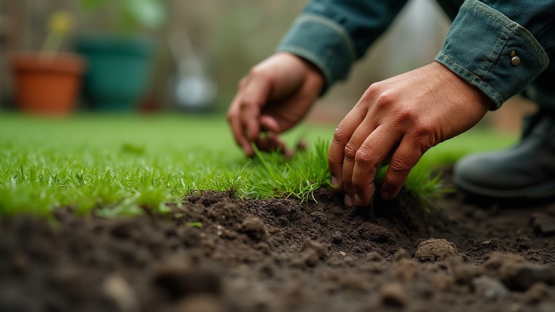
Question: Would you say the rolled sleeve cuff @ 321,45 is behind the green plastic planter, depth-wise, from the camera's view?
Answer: no

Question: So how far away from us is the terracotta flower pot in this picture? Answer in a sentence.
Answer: The terracotta flower pot lies at roughly 1.953m from the camera.

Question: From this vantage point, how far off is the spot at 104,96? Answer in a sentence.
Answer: The range from the camera to the spot at 104,96 is 2.281m.

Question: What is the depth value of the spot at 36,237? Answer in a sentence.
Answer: The spot at 36,237 lies at roughly 0.693m from the camera.

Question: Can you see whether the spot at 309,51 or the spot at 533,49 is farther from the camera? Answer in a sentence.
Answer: Checking the spot at 309,51 against the spot at 533,49, the farther from the camera turns out to be the spot at 309,51.

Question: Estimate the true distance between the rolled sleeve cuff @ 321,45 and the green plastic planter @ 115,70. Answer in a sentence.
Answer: The segment joining the rolled sleeve cuff @ 321,45 and the green plastic planter @ 115,70 has a length of 1.357m.

